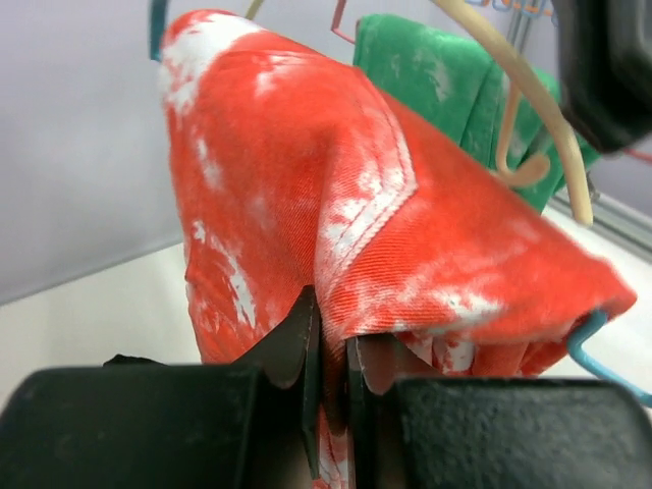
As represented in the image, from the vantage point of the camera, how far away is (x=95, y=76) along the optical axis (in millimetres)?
504

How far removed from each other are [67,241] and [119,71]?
275mm

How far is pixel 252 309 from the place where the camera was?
19.0 centimetres

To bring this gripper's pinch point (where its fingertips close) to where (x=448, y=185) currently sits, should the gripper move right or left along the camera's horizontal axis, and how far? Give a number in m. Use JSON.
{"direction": "right", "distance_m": 0.040}

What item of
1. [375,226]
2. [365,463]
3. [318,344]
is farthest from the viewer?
[375,226]

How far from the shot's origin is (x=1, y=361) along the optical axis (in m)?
0.52

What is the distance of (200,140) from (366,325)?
0.15 meters

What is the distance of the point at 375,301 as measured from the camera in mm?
105

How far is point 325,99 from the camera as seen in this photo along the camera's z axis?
0.16 meters

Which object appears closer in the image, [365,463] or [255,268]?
[365,463]

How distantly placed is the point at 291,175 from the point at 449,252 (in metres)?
0.07

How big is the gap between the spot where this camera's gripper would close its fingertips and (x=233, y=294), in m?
0.07

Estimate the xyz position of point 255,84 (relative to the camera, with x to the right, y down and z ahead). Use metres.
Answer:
(-0.035, -0.074, 0.182)

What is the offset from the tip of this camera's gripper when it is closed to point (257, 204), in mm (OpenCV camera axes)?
(-32, -37, 20)

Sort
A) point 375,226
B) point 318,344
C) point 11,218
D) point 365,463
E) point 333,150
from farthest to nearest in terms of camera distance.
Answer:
point 11,218
point 333,150
point 375,226
point 318,344
point 365,463

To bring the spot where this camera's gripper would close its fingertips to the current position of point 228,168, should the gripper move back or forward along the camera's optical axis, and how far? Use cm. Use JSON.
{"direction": "forward", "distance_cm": 3.5}

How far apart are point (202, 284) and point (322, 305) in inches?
5.55

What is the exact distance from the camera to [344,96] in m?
0.16

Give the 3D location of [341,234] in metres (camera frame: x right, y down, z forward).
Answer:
(0.003, -0.003, 0.119)

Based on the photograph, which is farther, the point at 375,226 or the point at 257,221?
the point at 257,221

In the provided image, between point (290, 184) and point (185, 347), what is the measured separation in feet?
1.46

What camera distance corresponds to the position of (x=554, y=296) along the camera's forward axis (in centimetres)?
12.1

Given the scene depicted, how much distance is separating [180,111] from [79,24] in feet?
1.24

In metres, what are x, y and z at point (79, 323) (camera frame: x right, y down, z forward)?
(-0.358, 0.112, 0.561)

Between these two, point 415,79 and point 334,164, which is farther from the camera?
point 415,79

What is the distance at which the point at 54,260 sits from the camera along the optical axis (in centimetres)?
61.4

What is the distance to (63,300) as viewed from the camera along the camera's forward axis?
595 millimetres
